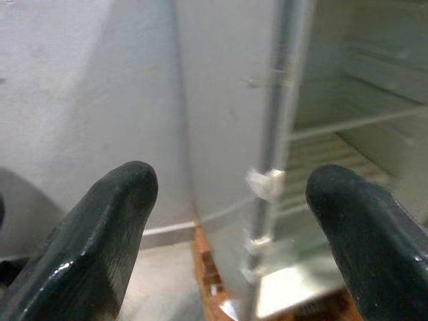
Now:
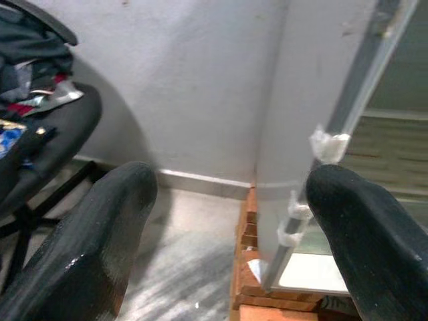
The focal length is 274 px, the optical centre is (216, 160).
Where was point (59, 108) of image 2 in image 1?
out of view
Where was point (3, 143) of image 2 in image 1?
out of view
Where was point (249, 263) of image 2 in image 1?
[221, 307]
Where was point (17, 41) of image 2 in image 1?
out of view
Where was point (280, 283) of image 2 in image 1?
[258, 315]
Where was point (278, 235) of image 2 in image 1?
[243, 273]
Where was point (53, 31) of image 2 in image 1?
out of view
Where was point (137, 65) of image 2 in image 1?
[35, 141]
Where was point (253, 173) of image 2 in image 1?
[194, 212]
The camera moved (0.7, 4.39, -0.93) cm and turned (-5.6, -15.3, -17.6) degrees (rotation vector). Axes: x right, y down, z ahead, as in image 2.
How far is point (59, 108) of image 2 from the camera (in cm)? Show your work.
In image 1: out of view, so can't triangulate
Estimated depth ≈ 61.7 cm
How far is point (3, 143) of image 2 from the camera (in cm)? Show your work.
In image 1: out of view, so can't triangulate
Estimated depth ≈ 47.7 cm
